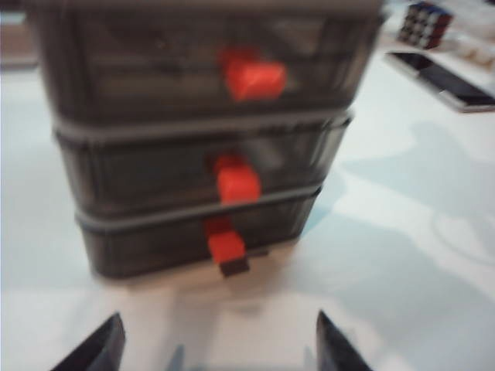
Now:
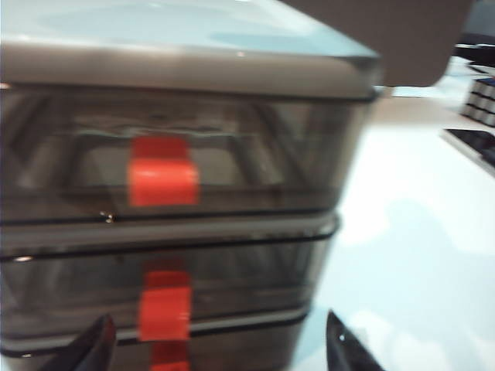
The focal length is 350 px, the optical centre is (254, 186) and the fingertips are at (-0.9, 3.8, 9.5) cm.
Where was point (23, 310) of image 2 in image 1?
[109, 197]
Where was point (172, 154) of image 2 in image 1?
[254, 60]
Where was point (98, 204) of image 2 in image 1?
[193, 102]
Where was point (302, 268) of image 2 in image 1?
[316, 154]
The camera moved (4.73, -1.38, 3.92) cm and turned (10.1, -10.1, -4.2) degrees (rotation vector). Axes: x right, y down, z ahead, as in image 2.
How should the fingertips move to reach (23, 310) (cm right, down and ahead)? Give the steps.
Match in image 1: (109, 197)
Lens distortion: small
With the camera's turn undone = (109, 197) rotated by (-10.1, 10.1, 4.2) degrees = (173, 249)
Disparity in x = 173 - 23 = 150 px
Pixels from centre = 173 - 254 = -81 px
Depth = (focal length * move right - pixels from centre * move ahead) / disparity = (350 * 4.73 - (-81) * 3.92) / 150 = (1655.5 - (-317.52)) / 150 = 1973.02 / 150 = 13.2 cm
Right of the camera = (x - centre x) * depth / focal length = (23 - 254) * 13.2 / 350 = -8.7 cm
Down from the camera = (y - centre y) * depth / focal length = (310 - 186) * 13.2 / 350 = 4.7 cm
Offset = (right, down, depth) - fingertips = (-8.7, 4.7, 13.2) - (-0.9, 3.8, 9.5) = (-7.8, 0.9, 3.7) cm
If I closed now, would that point be between the fingertips? no
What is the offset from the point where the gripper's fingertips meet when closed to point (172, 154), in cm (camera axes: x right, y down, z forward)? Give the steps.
Match in image 1: (254, 60)
Lens distortion: small
With the camera's turn undone = (254, 60) rotated by (-10.1, 10.1, 4.2) degrees = (322, 127)
Disparity in x = 322 - 172 = 150 px
Pixels from centre = 322 - 254 = 68 px
Depth = (focal length * move right - pixels from centre * move ahead) / disparity = (350 * 4.73 - 68 * 3.92) / 150 = (1655.5 - 266.56) / 150 = 1388.94 / 150 = 9.3 cm
Right of the camera = (x - centre x) * depth / focal length = (172 - 254) * 9.3 / 350 = -2.2 cm
Down from the camera = (y - centre y) * depth / focal length = (154 - 186) * 9.3 / 350 = -0.9 cm
Offset = (right, down, depth) - fingertips = (-2.2, -0.9, 9.3) - (-0.9, 3.8, 9.5) = (-1.3, -4.7, -0.2) cm
If I closed now, would that point be between the fingertips? no
